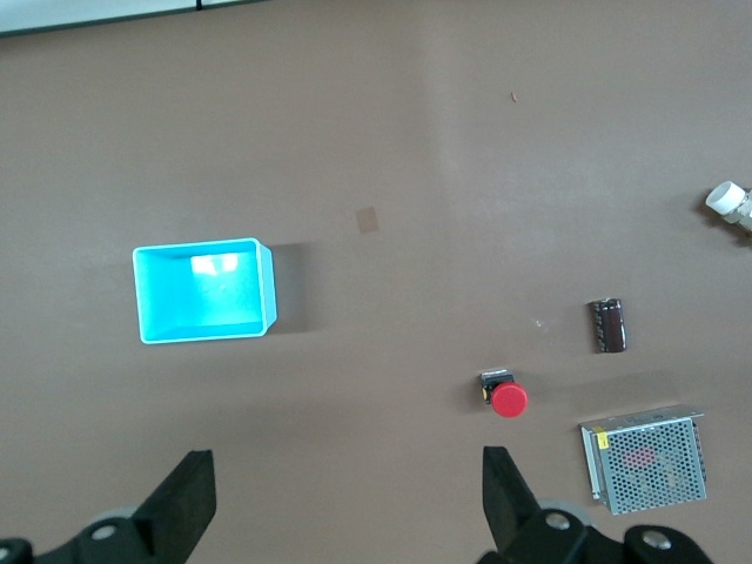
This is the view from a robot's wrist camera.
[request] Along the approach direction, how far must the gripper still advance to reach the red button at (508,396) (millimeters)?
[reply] Around 318 mm to go.
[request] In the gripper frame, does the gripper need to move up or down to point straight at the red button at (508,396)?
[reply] It's down.
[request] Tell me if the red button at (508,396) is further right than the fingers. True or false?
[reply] True.
